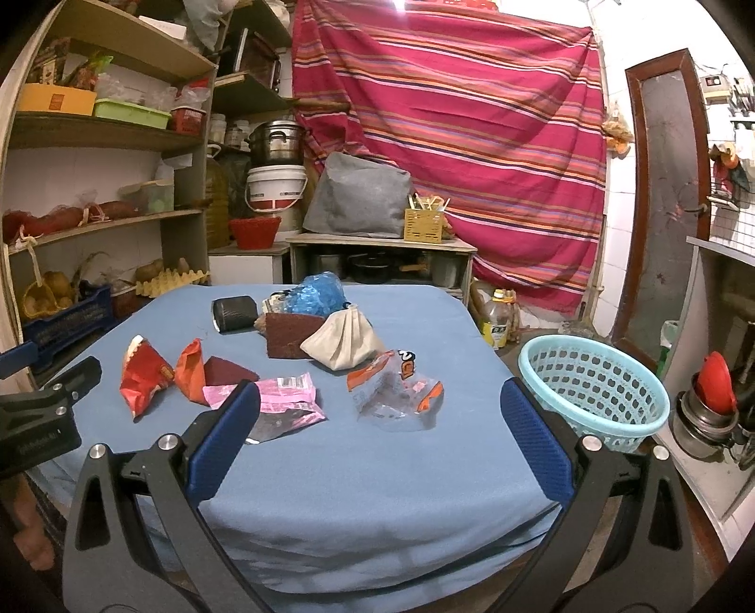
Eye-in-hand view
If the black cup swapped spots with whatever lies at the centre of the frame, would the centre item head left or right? left
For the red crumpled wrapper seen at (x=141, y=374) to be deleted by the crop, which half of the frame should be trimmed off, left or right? left
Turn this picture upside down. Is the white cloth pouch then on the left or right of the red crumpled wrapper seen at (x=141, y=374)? left
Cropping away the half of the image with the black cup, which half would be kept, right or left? right
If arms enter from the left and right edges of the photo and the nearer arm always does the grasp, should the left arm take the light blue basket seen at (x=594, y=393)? no
